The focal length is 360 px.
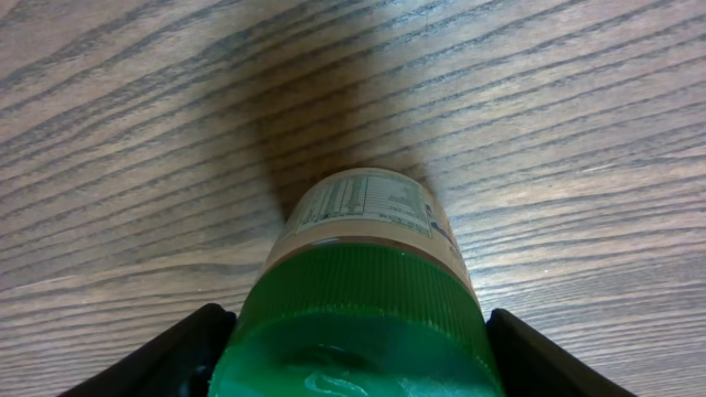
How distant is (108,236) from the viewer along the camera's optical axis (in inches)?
6.16

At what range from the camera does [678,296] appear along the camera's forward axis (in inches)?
6.92

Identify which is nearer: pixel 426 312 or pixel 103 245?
pixel 426 312

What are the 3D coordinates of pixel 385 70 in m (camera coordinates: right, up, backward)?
(0.011, 0.046, -0.129)

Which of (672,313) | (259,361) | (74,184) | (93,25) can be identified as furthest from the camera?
(672,313)

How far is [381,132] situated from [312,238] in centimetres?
6.0

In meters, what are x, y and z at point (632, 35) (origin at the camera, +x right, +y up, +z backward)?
(0.098, 0.058, -0.125)

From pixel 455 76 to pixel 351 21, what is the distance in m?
0.042

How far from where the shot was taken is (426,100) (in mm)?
134

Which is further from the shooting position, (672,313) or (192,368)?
(672,313)

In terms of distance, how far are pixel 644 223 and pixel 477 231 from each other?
0.246 ft

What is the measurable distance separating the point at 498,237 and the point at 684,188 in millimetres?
80

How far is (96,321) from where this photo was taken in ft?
0.580

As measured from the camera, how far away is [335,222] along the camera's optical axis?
0.100 m

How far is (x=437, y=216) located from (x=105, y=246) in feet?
0.476

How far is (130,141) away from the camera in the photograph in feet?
0.455

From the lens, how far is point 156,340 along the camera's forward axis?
2.83 inches

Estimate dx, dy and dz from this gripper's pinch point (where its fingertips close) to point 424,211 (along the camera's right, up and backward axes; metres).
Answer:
(0.024, 0.030, -0.027)

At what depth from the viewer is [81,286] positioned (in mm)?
167

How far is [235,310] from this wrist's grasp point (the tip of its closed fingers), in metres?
0.101

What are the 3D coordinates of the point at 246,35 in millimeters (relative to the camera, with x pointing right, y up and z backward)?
(-38, 57, -123)

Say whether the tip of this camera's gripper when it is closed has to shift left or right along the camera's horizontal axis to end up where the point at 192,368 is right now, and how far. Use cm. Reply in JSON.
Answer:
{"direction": "left", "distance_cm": 3.5}

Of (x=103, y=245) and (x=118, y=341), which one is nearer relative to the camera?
(x=103, y=245)

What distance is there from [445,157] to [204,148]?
95 mm

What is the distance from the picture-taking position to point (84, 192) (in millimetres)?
147

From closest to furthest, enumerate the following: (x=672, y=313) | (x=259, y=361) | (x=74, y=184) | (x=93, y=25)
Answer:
(x=259, y=361)
(x=93, y=25)
(x=74, y=184)
(x=672, y=313)

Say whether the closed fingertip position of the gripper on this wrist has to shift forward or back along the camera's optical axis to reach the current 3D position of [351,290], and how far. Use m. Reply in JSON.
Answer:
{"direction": "back", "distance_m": 0.020}
